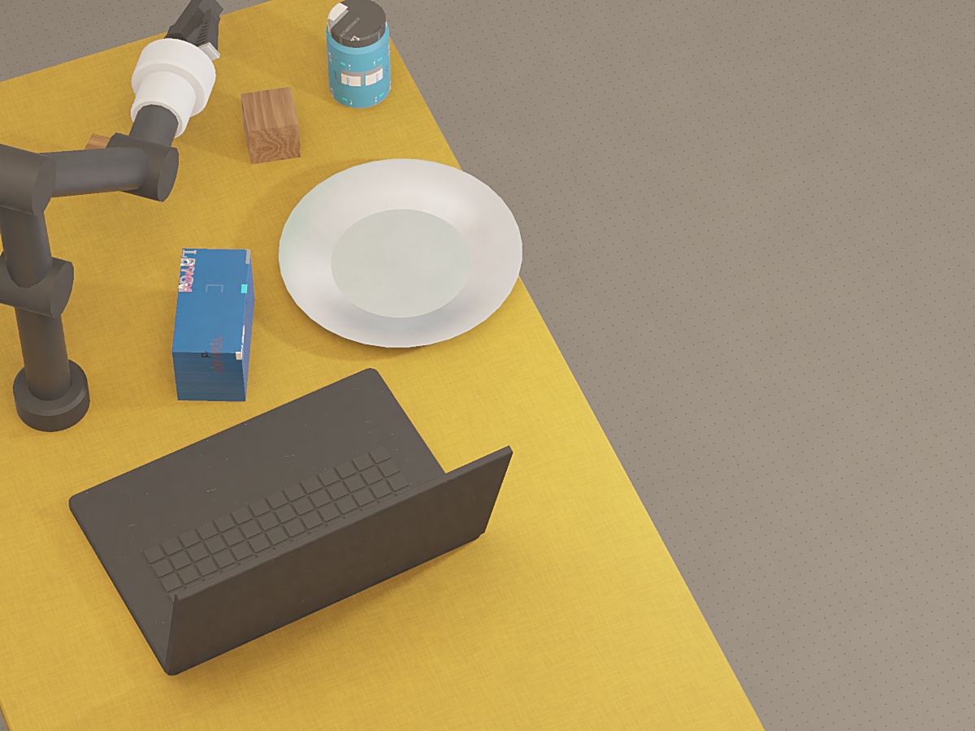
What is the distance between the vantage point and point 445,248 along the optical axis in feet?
12.204

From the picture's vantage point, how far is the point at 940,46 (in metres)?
4.932

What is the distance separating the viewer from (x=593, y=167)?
189.01 inches

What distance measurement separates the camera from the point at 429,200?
12.316 ft

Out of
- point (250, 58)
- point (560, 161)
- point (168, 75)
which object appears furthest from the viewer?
point (560, 161)

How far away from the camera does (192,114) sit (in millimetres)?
3672

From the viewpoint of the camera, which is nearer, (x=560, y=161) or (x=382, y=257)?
(x=382, y=257)

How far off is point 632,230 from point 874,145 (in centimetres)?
36.0

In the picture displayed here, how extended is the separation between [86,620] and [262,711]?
0.201 m

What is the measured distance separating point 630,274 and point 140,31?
79.5 cm

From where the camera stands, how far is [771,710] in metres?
4.282

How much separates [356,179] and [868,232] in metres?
1.164

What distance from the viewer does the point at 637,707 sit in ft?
11.103

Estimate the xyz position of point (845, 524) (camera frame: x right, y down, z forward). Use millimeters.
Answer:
(443, 197, 4446)

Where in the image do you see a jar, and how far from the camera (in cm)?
(358, 54), 376.7 cm

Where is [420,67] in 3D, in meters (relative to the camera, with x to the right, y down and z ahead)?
(-0.092, -0.409, 4.912)

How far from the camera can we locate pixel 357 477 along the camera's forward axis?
11.587 ft

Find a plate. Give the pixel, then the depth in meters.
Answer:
(400, 253), 3.716 meters

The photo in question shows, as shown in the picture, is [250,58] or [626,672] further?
[250,58]
